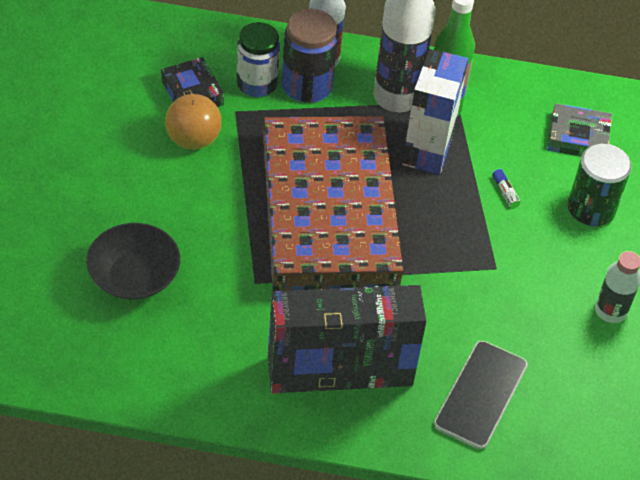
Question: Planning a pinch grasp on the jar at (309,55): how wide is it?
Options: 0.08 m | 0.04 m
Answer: 0.08 m

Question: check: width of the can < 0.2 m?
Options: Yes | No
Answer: Yes

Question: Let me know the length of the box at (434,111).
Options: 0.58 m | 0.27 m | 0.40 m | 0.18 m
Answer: 0.18 m

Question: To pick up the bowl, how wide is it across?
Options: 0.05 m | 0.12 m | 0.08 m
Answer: 0.12 m

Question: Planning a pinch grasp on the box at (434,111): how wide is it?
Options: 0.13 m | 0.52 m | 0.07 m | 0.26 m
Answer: 0.07 m

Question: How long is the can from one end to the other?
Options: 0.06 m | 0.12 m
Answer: 0.12 m

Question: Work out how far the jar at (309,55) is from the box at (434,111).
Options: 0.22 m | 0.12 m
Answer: 0.22 m

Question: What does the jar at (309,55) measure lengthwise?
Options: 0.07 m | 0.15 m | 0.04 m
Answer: 0.15 m

